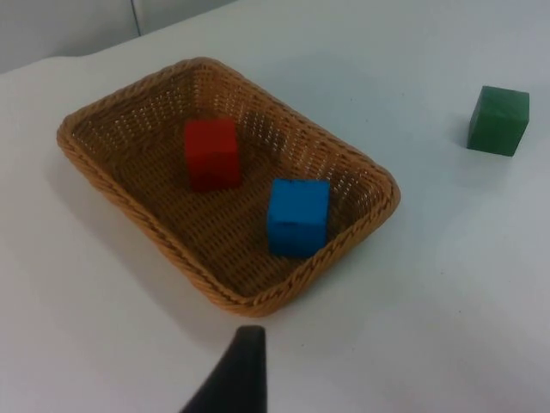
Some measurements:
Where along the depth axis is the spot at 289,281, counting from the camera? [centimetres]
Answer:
around 39.0 centimetres
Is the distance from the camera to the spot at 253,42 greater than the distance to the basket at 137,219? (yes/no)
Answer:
yes
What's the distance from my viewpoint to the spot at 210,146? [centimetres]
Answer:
around 49.0 centimetres
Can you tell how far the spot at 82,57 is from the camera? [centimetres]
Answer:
around 69.3 centimetres
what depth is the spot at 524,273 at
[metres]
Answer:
around 0.472 metres
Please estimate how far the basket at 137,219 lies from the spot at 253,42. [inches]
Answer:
around 15.0 inches
